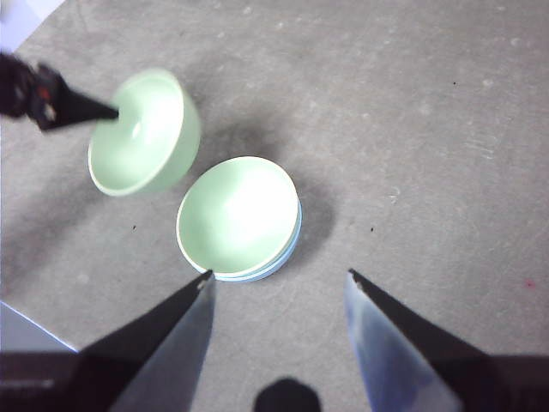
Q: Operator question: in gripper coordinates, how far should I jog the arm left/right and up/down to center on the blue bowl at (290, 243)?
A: Move 1.0 cm right and 10.7 cm down.
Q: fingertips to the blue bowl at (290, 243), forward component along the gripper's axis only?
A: I'd say 23.8 cm.
